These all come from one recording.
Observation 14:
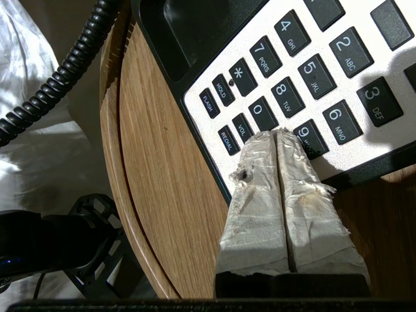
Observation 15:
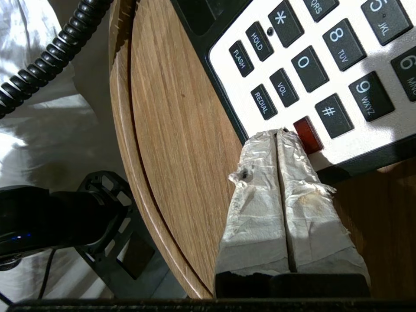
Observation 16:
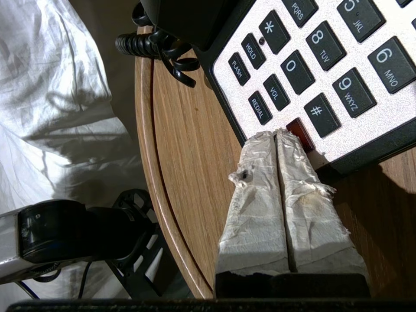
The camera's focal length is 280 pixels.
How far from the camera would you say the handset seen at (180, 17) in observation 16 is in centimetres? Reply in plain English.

12.7 centimetres or so.

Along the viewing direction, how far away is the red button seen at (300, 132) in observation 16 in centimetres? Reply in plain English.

Roughly 11.6 centimetres.

